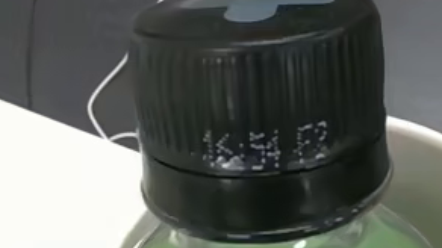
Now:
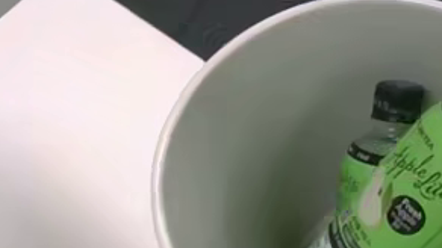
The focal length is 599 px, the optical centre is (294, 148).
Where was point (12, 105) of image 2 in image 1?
out of view
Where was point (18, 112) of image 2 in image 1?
out of view
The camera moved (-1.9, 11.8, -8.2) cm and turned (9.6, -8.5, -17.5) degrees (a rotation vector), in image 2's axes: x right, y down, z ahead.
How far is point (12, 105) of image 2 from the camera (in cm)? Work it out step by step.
Same point in image 1: out of view, so can't triangulate
Depth: about 64.6 cm
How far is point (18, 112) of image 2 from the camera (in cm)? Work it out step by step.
Same point in image 1: out of view, so can't triangulate
Depth: about 63.9 cm
